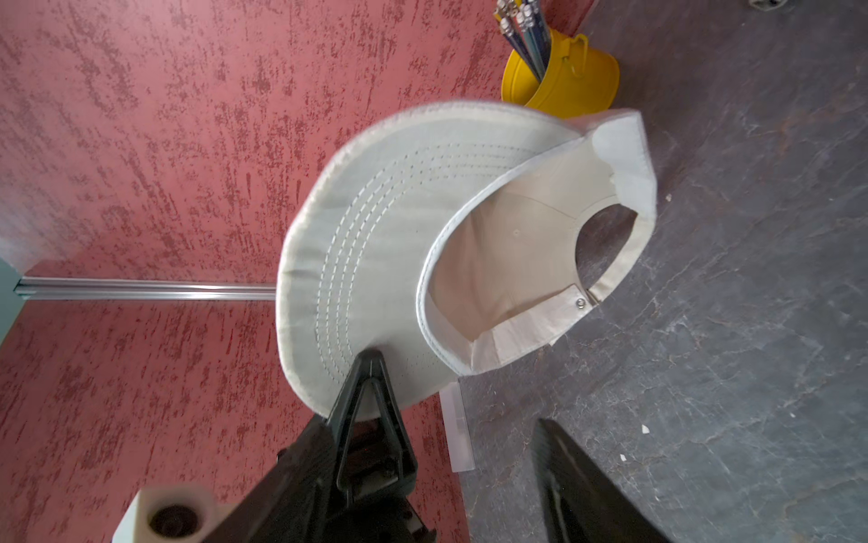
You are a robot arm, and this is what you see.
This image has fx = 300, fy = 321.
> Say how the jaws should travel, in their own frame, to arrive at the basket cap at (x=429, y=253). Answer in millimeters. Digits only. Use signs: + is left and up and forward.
1, 23, 81
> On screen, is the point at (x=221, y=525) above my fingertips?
no
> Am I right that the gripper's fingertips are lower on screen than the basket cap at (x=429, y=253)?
yes
